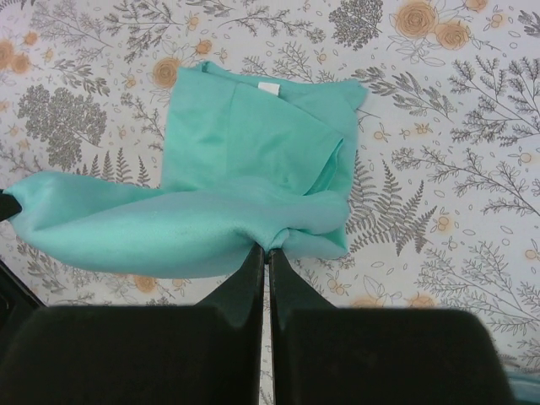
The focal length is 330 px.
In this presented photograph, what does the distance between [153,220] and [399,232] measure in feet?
0.81

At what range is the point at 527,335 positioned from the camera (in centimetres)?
29.5

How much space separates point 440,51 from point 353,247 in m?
0.22

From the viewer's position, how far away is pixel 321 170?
1.087 ft

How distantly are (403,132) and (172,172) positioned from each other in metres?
0.26

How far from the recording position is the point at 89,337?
1.25 inches

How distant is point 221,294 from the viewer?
0.09 m

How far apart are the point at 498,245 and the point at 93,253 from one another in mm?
334

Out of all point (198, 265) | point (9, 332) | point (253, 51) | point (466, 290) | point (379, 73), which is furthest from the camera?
point (9, 332)

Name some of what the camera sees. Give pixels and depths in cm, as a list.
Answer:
- shirt (254, 126): 35.4 cm

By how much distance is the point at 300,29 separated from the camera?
37.0 cm

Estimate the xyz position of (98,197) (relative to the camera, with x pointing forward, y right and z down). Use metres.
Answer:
(0.238, -0.124, -0.006)

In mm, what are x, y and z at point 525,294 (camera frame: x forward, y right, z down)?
(298, 232, 81)

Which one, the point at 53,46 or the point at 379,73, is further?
the point at 53,46

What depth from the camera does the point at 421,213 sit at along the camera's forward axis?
0.33 meters

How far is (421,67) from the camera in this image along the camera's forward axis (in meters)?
0.34

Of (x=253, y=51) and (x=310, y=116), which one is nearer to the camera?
(x=310, y=116)

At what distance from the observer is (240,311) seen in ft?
0.24
